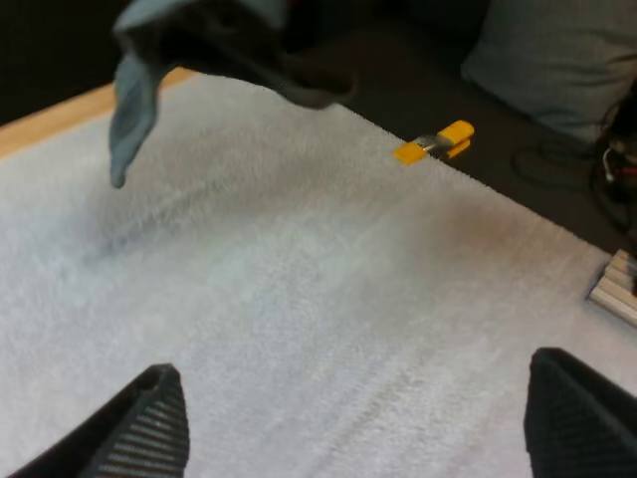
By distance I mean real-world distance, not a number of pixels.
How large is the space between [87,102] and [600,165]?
0.869 m

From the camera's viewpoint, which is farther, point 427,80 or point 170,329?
point 427,80

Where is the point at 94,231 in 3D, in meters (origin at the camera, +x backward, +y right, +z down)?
(-0.517, -0.202, -0.016)

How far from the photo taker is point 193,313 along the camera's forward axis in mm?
477

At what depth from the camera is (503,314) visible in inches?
20.72

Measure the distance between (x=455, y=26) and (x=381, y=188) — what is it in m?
0.785

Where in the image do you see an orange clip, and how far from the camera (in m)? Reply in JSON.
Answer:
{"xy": [435, 142], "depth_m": 0.688}

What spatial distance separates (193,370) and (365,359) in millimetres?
130

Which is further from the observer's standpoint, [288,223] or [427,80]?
[427,80]

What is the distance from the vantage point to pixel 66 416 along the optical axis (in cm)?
40.4

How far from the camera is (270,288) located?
506mm

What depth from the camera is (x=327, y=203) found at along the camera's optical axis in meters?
0.589

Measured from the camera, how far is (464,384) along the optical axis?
0.471 meters

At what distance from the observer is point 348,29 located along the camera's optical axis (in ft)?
4.193

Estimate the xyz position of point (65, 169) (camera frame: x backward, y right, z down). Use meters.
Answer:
(-0.563, -0.246, -0.074)

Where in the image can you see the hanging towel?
(199, 40)

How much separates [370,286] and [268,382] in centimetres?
13.1

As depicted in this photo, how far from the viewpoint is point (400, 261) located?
0.551 metres

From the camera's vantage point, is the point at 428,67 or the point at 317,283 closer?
the point at 317,283
